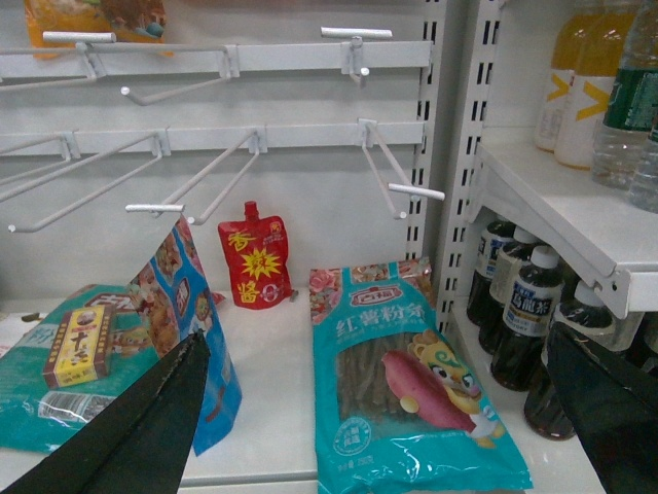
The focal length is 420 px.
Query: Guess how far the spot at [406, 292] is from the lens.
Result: 24.1 inches.
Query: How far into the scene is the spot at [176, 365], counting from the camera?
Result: 3.3 inches.
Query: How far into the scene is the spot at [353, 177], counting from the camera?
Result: 24.7 inches.
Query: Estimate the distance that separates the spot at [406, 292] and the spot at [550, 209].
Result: 10.2 inches.
